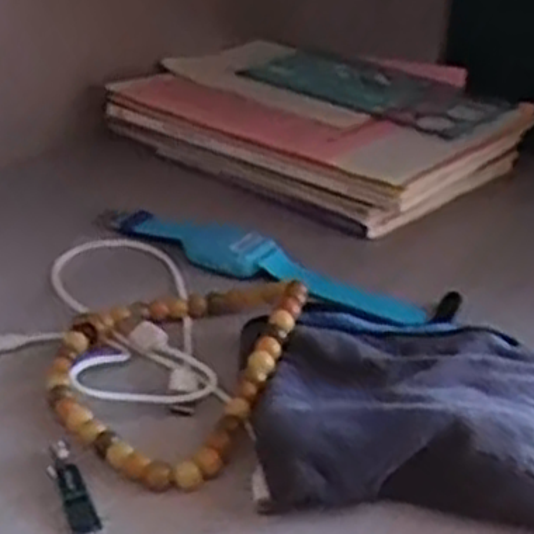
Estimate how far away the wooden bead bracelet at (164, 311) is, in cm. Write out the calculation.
Endpoints: (48, 372), (273, 372)
Real span: about 11.0 cm
Span in pixels = 273 - 48 = 225 px
Focal length: about 1000 px
Distance from the camera = focal length * real span / span in pixels = 1000 * 11.0 / 225 = 48.9 cm
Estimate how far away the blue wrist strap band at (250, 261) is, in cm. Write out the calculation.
Endpoints: (109, 221), (426, 310)
Real span: about 20.2 cm
Span in pixels = sqrt((426 - 109)^2 + (310 - 221)^2) = 329 px
Distance from the camera = focal length * real span / span in pixels = 1000 * 20.2 / 329 = 61.4 cm
